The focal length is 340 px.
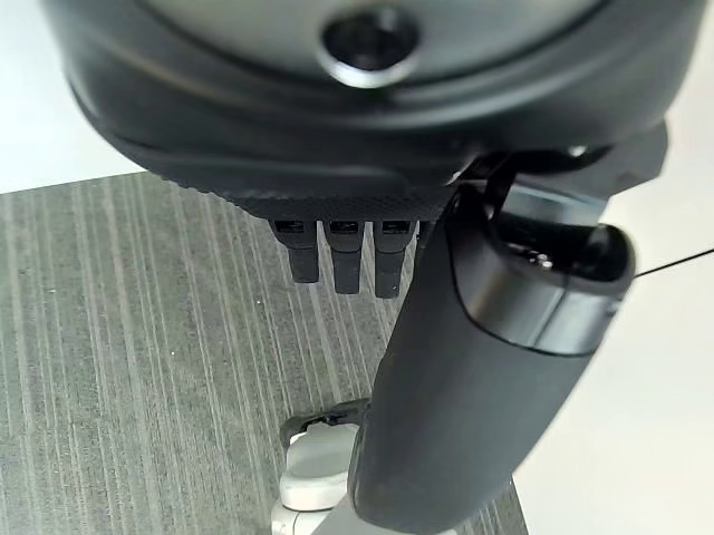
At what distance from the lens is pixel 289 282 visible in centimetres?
57.2

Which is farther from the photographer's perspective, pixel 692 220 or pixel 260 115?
pixel 692 220

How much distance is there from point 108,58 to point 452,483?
0.099 metres

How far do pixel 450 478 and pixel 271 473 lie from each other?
52.7cm

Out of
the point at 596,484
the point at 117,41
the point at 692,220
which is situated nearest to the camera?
the point at 117,41

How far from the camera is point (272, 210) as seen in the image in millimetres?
92

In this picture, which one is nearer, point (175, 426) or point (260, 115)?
point (260, 115)

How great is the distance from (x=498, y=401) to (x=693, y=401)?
29.9cm

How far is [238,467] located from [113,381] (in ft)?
0.759

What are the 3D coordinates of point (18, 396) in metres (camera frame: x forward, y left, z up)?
(0.492, 0.526, -0.172)

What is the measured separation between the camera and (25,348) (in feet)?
1.662

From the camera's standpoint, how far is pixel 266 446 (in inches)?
20.36

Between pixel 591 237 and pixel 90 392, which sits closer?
pixel 591 237

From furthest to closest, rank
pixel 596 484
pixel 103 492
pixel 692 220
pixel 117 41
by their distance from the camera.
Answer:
pixel 103 492
pixel 596 484
pixel 692 220
pixel 117 41

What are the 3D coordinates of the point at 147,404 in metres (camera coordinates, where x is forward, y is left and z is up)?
(0.513, 0.342, -0.188)

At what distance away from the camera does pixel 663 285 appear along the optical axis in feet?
0.852

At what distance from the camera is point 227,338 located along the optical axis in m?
0.543

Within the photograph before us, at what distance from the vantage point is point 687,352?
0.253 m

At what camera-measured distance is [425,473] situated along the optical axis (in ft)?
0.258

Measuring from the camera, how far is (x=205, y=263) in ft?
1.856

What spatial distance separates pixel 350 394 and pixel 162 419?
28.6 centimetres

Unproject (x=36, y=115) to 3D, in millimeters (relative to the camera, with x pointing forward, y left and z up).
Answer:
(422, 430, 211)

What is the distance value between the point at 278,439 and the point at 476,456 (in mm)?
522
